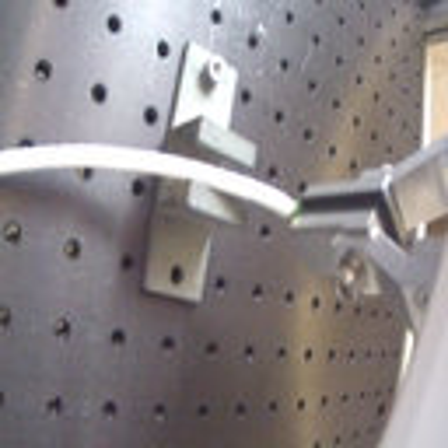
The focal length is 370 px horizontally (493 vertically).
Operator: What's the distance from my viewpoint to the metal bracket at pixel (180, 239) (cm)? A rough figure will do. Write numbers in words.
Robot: Seventeen centimetres
